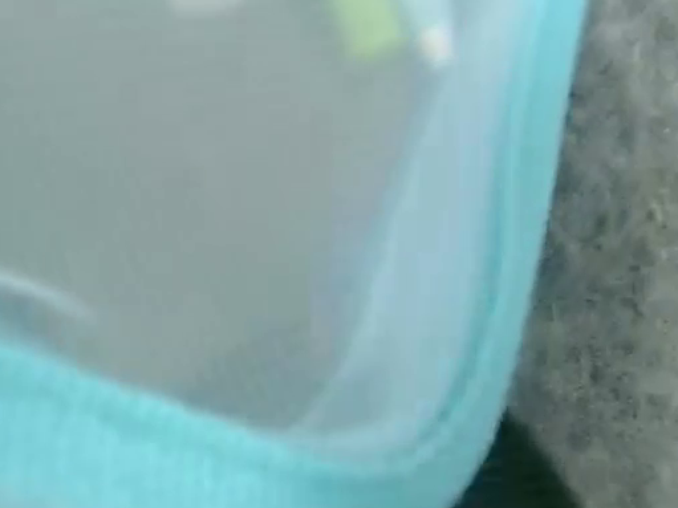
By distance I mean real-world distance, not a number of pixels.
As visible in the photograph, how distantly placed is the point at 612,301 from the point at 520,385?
0.030 m

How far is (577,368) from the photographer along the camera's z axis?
0.452 ft

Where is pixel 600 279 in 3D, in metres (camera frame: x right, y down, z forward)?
(0.061, 0.006, 0.139)

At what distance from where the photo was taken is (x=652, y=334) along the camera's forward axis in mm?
141

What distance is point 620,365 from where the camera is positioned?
0.139m

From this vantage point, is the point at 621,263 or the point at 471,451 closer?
the point at 471,451

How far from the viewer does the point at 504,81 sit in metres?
0.140

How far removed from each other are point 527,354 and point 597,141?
2.07 inches

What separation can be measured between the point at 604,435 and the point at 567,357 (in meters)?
0.020

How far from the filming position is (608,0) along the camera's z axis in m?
0.143

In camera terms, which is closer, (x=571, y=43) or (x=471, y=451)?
(x=471, y=451)

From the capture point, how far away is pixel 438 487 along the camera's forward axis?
0.090 m

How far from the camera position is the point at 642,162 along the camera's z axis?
0.466 ft

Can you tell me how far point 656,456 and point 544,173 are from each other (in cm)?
7.1

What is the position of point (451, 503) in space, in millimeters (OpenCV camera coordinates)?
(17, 37, 88)

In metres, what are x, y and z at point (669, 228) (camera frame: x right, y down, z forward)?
(0.079, -0.006, 0.142)

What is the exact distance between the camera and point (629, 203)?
141mm

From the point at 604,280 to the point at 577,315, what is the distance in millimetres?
10

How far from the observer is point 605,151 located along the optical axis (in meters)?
0.141

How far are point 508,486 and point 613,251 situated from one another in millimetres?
74
